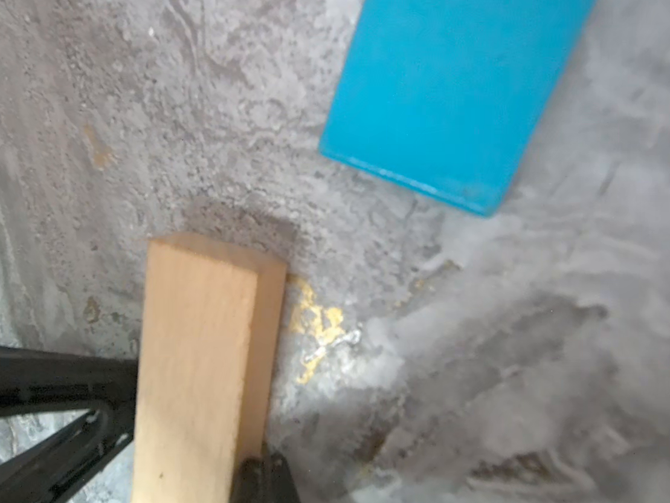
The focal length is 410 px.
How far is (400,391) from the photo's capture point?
85 millimetres

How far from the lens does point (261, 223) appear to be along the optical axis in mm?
92

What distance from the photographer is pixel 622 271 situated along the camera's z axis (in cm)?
7.1

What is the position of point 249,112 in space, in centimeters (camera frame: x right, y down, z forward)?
(-2.0, -2.9, 9.0)

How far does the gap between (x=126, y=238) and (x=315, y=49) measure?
70 millimetres

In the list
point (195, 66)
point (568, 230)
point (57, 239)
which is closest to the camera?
point (568, 230)

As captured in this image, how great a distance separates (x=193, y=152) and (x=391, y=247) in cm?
5.3

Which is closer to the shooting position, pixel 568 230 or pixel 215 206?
pixel 568 230

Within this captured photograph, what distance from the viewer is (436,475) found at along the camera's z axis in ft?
0.28

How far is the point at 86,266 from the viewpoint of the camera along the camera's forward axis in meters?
0.12

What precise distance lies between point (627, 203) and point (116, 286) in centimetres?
11.7

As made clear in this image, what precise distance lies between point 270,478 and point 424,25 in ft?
0.27

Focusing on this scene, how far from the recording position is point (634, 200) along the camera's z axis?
0.227 ft

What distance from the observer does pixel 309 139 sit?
0.280 feet

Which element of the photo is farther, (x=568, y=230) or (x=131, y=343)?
(x=131, y=343)

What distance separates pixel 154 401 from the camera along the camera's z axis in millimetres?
88

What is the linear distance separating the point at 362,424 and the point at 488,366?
0.094 ft

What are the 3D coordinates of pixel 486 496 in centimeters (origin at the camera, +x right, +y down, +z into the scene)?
(2.7, 4.3, 8.2)

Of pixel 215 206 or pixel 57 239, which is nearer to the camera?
pixel 215 206

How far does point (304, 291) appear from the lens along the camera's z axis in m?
0.09

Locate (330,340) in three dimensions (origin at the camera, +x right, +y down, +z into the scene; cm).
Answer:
(-0.2, 1.8, 9.0)

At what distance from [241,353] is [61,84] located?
97mm

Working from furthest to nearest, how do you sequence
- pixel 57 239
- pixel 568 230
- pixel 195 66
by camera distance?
pixel 57 239, pixel 195 66, pixel 568 230
